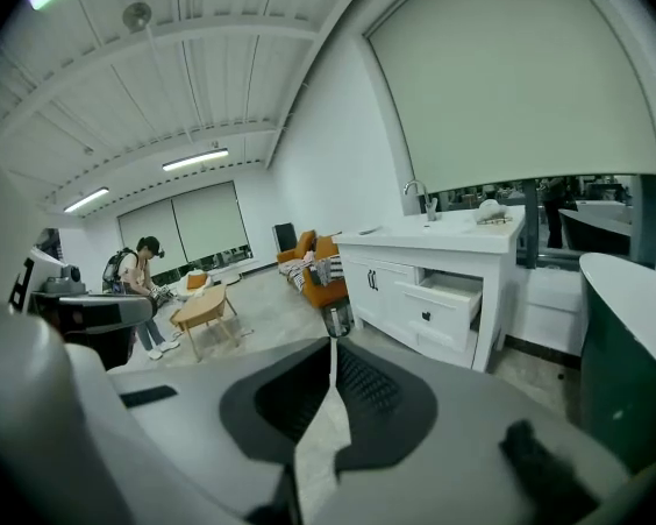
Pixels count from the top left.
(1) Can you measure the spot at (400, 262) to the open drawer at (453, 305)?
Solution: 0.35 metres
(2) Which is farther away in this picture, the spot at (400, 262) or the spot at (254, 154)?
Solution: the spot at (254, 154)
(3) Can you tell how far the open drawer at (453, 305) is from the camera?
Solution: 0.46 metres
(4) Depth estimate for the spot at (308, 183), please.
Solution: 2.51 metres
